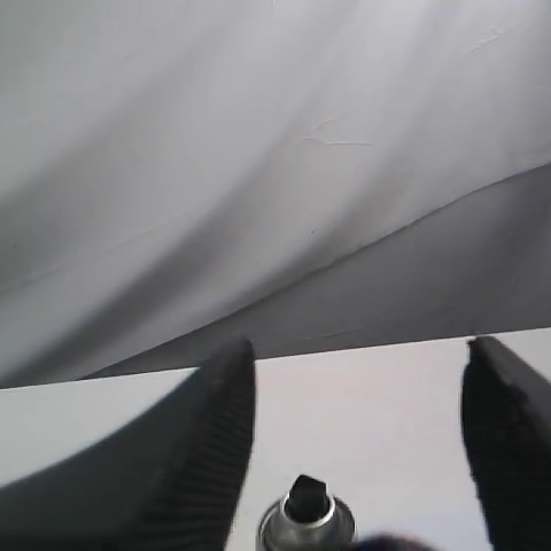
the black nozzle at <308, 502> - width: 0.024 m
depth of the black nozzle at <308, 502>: 0.317 m
